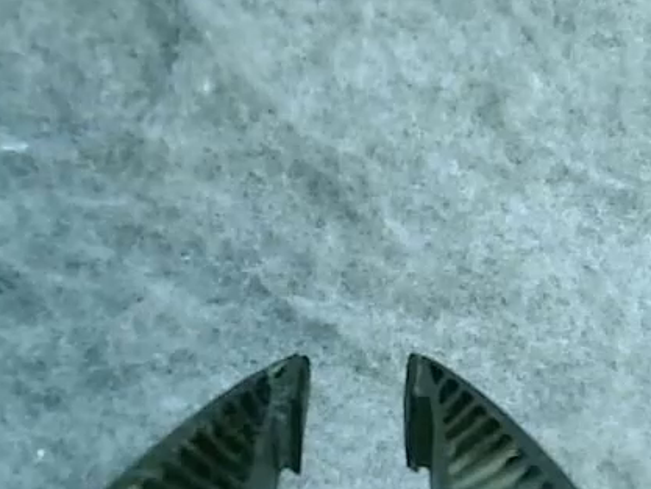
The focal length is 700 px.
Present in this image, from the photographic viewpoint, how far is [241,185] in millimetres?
142

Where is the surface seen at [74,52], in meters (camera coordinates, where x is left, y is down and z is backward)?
(0.048, -0.037, -0.139)

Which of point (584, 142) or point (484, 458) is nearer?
point (484, 458)

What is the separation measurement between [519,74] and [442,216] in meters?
0.040

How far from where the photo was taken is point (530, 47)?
163 mm

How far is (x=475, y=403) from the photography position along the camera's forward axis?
106mm

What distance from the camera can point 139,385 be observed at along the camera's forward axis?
0.132 m

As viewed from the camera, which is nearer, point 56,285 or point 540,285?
point 56,285

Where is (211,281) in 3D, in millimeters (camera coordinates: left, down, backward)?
(22, 7, -138)

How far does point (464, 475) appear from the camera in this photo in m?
0.092

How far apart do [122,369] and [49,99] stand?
5.3cm

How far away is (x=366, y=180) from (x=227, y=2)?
0.152 ft

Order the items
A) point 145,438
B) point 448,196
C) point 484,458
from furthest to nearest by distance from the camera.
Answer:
point 448,196 > point 145,438 > point 484,458

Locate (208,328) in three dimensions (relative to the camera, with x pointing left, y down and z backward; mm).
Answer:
(22, 16, -137)

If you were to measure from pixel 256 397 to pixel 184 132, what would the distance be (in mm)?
58

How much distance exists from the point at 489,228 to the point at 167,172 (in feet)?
0.226

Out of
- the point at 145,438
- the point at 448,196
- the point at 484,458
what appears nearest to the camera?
the point at 484,458

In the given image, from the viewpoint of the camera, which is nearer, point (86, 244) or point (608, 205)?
point (86, 244)

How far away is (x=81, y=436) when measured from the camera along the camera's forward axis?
129mm

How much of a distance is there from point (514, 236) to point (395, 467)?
0.183ft

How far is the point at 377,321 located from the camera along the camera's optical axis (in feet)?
0.473

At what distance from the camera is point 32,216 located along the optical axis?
0.133 metres

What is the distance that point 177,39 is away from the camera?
144 mm
